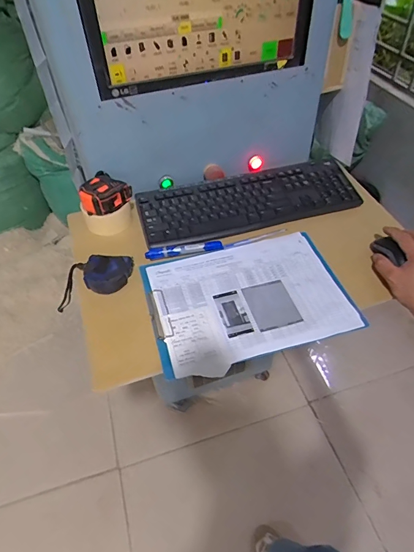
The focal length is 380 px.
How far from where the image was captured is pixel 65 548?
4.719 ft

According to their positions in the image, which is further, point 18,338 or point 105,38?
point 18,338

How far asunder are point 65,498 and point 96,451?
0.680 ft

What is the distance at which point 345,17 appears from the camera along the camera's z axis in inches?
26.86

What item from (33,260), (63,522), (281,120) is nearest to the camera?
(281,120)

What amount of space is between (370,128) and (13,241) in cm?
199.8

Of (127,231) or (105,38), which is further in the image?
(127,231)

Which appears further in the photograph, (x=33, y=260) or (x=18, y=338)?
(x=33, y=260)

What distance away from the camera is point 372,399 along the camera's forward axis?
5.222ft

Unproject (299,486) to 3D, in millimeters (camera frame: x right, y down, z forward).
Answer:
(363, 830, 1481)

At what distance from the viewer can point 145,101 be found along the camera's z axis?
0.659m

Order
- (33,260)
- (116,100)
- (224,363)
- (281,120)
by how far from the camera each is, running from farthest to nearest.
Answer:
1. (33,260)
2. (281,120)
3. (116,100)
4. (224,363)

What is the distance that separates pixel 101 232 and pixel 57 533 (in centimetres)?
136.9

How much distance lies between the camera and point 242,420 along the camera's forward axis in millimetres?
1616

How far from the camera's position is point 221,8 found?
600 millimetres

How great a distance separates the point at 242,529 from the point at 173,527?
0.260m

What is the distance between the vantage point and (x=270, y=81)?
2.311 ft

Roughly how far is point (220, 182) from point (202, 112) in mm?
135

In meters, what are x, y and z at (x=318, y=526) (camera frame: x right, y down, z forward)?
(0.412, 0.923, 1.385)

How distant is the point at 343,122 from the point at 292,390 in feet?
3.949

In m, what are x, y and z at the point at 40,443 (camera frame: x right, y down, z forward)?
(-0.727, 0.732, 1.645)

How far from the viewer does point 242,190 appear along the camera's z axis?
2.511ft

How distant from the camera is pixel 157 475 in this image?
149.0cm
